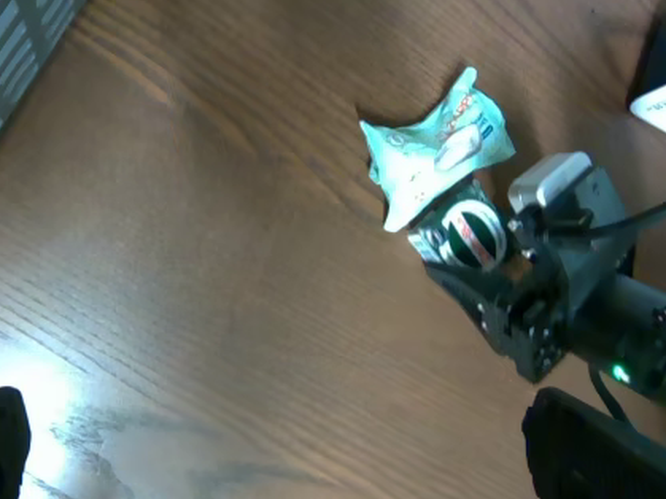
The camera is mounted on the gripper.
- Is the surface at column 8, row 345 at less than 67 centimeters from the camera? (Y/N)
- Y.
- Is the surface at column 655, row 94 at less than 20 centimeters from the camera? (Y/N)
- N.
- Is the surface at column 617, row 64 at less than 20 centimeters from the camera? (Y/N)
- N.
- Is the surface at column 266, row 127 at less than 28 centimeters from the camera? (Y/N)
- N.
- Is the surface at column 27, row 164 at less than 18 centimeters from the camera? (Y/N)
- N.
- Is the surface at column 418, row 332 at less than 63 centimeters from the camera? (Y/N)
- Y.
